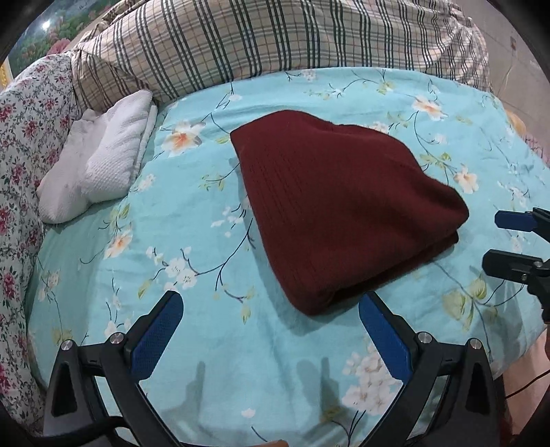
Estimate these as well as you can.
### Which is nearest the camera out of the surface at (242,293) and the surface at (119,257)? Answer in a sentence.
Weighing the surface at (242,293) against the surface at (119,257) for camera distance, the nearer is the surface at (242,293).

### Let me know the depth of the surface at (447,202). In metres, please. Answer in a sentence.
The estimated depth of the surface at (447,202) from the camera is 0.170 m.

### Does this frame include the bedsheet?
yep

